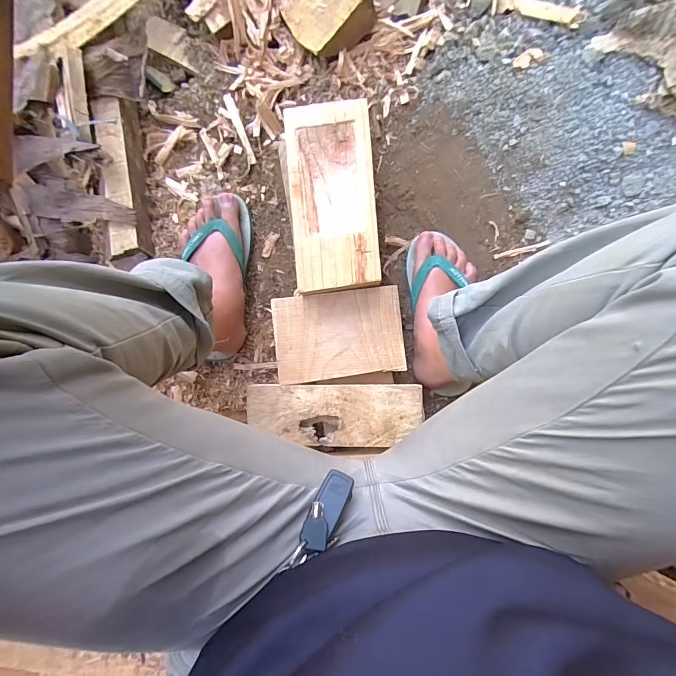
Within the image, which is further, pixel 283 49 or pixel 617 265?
pixel 283 49

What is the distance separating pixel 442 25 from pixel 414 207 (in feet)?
0.88

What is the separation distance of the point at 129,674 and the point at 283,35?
104.1 cm

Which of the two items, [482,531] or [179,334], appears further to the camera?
[179,334]

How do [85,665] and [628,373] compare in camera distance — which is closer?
[628,373]

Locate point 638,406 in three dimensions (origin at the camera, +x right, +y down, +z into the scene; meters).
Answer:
(0.194, 0.044, 0.244)

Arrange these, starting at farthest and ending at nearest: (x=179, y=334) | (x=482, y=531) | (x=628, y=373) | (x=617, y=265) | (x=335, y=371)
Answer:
(x=335, y=371)
(x=179, y=334)
(x=482, y=531)
(x=617, y=265)
(x=628, y=373)

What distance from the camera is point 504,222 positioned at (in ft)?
2.00

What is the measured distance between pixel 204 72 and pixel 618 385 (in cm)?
74.6

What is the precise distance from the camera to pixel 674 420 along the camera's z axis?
0.23m

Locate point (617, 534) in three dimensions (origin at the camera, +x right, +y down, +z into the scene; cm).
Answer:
(20.0, 14.0, 27.0)

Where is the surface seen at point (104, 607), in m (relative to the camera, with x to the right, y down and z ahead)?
(-0.144, 0.166, 0.233)

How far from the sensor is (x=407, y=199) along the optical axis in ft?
2.04

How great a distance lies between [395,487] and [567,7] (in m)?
0.73

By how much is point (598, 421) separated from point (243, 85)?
676mm

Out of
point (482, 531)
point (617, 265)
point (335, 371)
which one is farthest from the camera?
point (335, 371)

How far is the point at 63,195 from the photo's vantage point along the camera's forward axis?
561mm

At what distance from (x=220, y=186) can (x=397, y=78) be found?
0.33 meters

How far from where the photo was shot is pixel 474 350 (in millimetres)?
462

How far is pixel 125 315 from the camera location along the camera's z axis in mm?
332

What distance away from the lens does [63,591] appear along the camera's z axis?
0.720ft

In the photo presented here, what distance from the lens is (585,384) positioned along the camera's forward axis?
27.2 cm

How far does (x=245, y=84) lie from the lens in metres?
0.62
